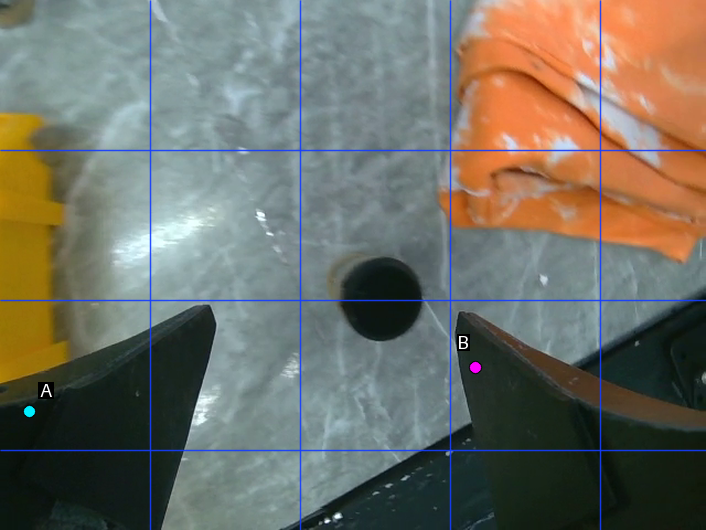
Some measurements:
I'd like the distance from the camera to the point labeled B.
roughly 12.5 cm

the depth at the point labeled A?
roughly 6.5 cm

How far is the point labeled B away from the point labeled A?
roughly 10.4 cm

